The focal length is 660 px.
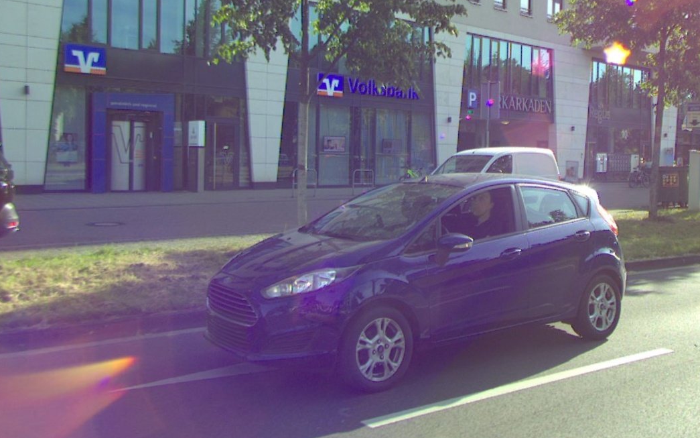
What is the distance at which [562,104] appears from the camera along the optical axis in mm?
34637

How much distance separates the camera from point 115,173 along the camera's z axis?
69.8ft

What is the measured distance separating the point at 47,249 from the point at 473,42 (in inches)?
947

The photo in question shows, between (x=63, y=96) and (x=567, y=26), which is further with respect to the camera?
(x=63, y=96)

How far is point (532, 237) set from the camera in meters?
5.45

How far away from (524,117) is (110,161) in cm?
2055

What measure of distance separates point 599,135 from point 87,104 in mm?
27927

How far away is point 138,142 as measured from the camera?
21.5 m

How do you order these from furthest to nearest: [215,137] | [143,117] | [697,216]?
[215,137], [143,117], [697,216]

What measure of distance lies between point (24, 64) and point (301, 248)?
1725cm

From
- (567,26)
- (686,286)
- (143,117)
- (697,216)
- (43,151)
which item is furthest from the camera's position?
(143,117)

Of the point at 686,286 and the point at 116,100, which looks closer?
the point at 686,286

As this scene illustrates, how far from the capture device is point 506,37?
104ft

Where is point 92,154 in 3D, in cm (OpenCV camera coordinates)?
(-774, -189, 2044)

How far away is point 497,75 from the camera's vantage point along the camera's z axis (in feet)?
103

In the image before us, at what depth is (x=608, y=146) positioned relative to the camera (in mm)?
37802

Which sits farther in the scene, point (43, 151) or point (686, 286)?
point (43, 151)

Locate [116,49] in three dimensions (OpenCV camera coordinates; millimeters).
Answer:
(-7282, -5113, 20855)

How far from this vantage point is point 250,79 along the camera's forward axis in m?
23.5

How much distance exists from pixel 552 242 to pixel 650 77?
13.6 metres

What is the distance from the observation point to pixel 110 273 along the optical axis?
7.98m

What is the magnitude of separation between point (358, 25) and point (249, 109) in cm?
1479

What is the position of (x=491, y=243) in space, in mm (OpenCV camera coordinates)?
(1113, 179, 5194)
